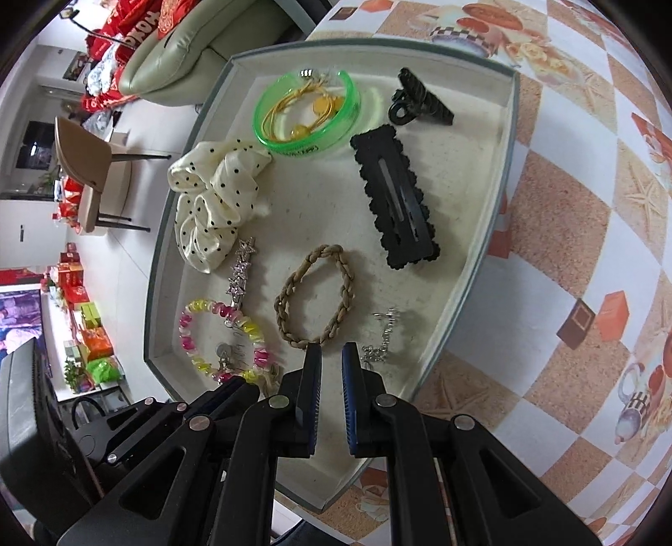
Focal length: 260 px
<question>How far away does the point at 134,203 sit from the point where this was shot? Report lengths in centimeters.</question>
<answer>The depth is 138.4cm.</answer>
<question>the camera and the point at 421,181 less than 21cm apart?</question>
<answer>yes</answer>
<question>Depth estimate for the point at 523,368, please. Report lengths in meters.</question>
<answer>The depth is 0.110m.</answer>
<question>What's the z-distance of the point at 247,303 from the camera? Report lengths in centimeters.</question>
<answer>It's roughly 17.7cm from the lens.</answer>
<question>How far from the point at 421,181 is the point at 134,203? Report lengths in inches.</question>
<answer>About 78.1in apart.</answer>
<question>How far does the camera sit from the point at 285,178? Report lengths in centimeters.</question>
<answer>Somewhere near 16.0cm.</answer>
